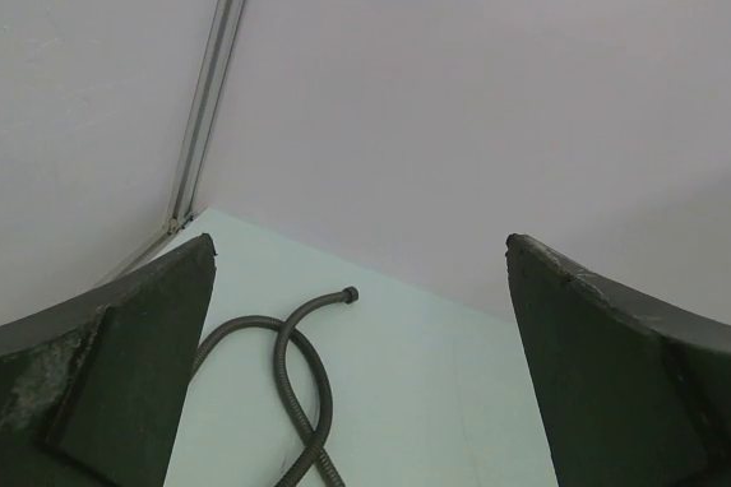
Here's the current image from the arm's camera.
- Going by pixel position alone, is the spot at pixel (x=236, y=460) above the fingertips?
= no
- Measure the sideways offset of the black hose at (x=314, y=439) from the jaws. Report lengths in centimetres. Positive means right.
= -4.6
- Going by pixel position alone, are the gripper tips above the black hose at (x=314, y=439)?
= yes
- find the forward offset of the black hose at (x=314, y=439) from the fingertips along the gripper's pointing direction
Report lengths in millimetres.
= 31
